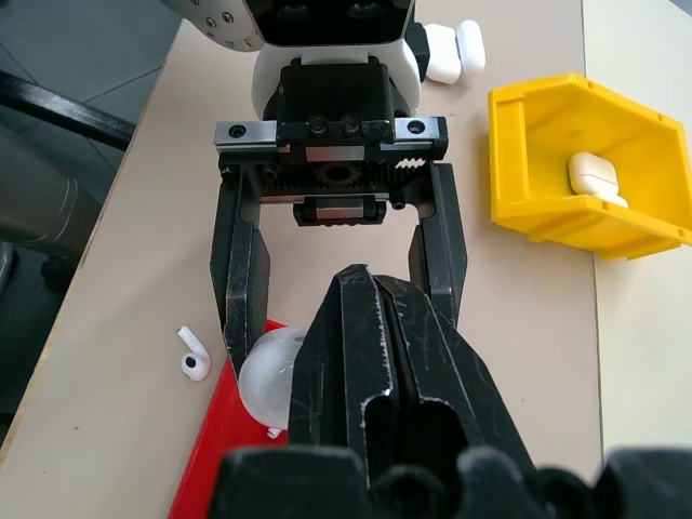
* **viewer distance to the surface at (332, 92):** 12.5 cm
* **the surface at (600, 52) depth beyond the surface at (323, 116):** 36.6 cm
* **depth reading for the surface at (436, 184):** 13.8 cm
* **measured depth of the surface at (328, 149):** 12.7 cm
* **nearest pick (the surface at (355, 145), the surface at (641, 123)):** the surface at (355, 145)
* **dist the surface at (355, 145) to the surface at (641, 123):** 35.7 cm
